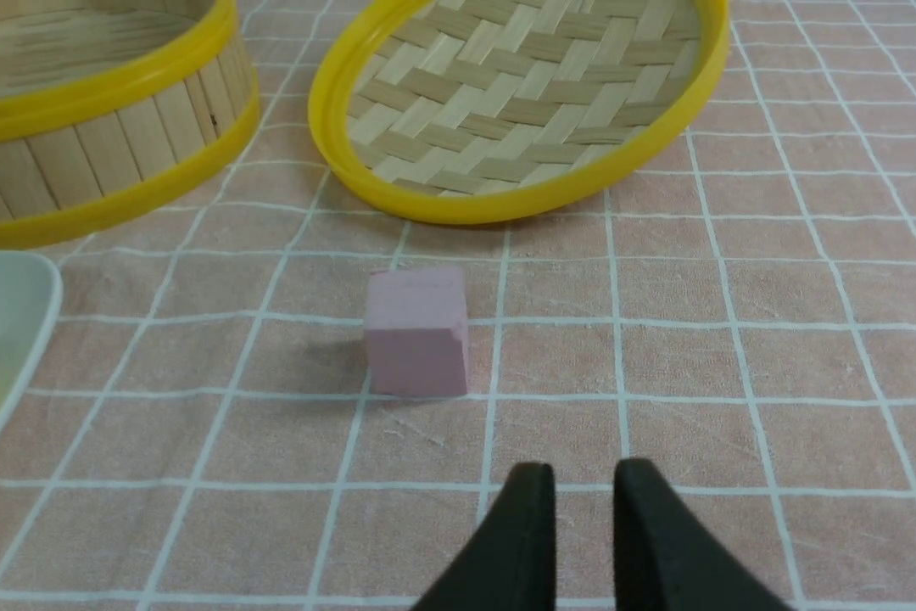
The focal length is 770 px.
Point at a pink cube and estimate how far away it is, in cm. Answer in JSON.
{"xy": [416, 311], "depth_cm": 27.3}
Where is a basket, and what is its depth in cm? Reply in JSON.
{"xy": [494, 104], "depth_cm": 42.8}
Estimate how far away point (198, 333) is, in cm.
31.6
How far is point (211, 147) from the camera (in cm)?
40.1
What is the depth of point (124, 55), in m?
0.45
